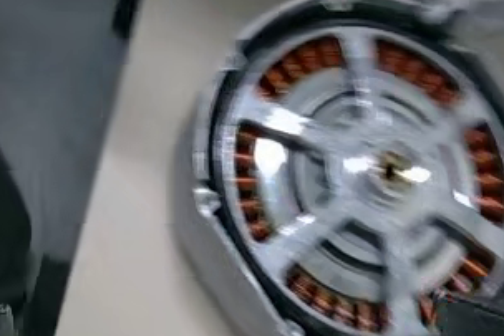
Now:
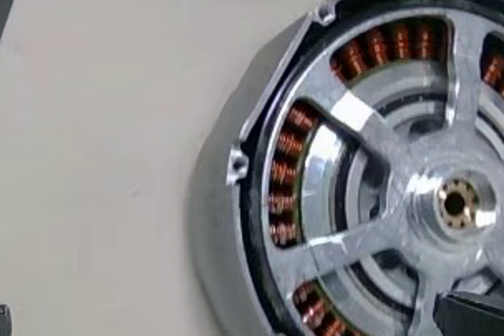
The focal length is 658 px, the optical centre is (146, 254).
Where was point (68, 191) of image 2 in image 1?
[159, 265]
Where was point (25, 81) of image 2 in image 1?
[116, 179]
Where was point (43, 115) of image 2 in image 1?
[133, 204]
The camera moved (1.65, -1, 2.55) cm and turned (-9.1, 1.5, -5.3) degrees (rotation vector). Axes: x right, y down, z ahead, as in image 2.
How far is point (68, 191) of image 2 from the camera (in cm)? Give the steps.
Match in image 1: (159, 265)
Lens distortion: small
Without the rotation = (159, 265) rotated by (9.1, -1.5, 5.3) degrees = (146, 160)
Parallax in x = 146 − 68 = 78 px
Pixels from centre = 146 − 146 = 0 px
Depth = (focal length × move right − pixels from centre × move ahead) / parallax = (658 × 1.65 − 0 × 2.55) / 78 = (1085.7 − 0) / 78 = 1085.7 / 78 = 13.9 cm
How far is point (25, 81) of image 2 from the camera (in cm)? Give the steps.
Match in image 1: (116, 179)
Lens distortion: small
Without the rotation = (116, 179) rotated by (9.1, -1.5, 5.3) degrees = (110, 67)
Parallax in x = 110 − 25 = 85 px
Pixels from centre = 110 − 146 = -36 px
Depth = (focal length × move right − pixels from centre × move ahead) / parallax = (658 × 1.65 − (-36) × 2.55) / 85 = (1085.7 − (-91.8)) / 85 = 1177.5 / 85 = 13.9 cm
